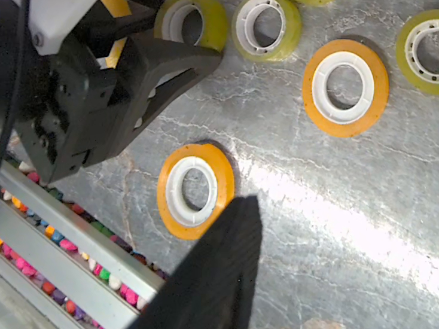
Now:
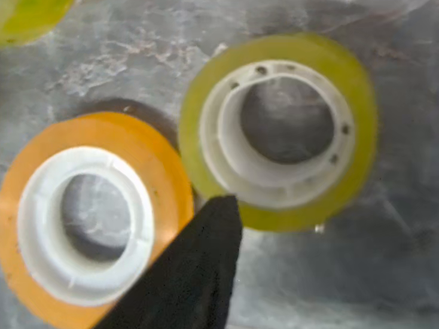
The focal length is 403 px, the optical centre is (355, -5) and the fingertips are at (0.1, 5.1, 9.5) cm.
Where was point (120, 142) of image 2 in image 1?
[361, 52]
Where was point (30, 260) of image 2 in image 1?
[315, 100]
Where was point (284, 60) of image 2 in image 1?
out of view
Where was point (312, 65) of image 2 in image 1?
out of view
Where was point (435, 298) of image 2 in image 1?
out of view
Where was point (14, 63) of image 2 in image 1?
[312, 14]
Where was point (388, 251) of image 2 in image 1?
out of view
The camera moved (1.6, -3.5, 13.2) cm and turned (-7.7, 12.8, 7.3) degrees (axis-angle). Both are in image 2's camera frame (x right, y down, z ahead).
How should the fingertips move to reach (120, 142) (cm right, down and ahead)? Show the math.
Match in image 1: (361, 52)
Lens distortion: small
Without the rotation = (361, 52) rotated by (7.7, -12.8, -7.3) degrees = (274, 3)
Shift in x = 274 − 120 = 154 px
Pixels from centre = 274 − 355 = -81 px
Depth = (focal length × move right − pixels from centre × move ahead) ÷ shift = (403 × 1.6 − (-81) × 13.2) ÷ 154 = (644.8 − (-1069.2)) ÷ 154 = 1714 ÷ 154 = 11.1 cm
Right of the camera ≈ -6.5 cm
Down from the camera ≈ 3.8 cm
From the fingertips = (right, down, depth) − fingertips = (-6.5, 3.8, 11.1) − (0.1, 5.1, 9.5) = (-6.6, -1.3, 1.6) cm
Is that point where the fingertips would close? no
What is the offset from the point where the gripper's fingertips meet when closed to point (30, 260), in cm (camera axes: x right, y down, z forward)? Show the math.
Match in image 1: (315, 100)
Lens distortion: small
Without the rotation = (315, 100) rotated by (7.7, -12.8, -7.3) degrees = (234, 57)
Shift in x = 234 − 30 = 204 px
Pixels from centre = 234 − 355 = -121 px
Depth = (focal length × move right − pixels from centre × move ahead) ÷ shift = (403 × 1.6 − (-121) × 13.2) ÷ 204 = (644.8 − (-1597.2)) ÷ 204 = 2242 ÷ 204 = 11.0 cm
Right of the camera ≈ -8.9 cm
Down from the camera ≈ 6.8 cm
From the fingertips = (right, down, depth) − fingertips = (-8.9, 6.8, 11.0) − (0.1, 5.1, 9.5) = (-9.0, 1.7, 1.5) cm
Is that point where the fingertips would close? no
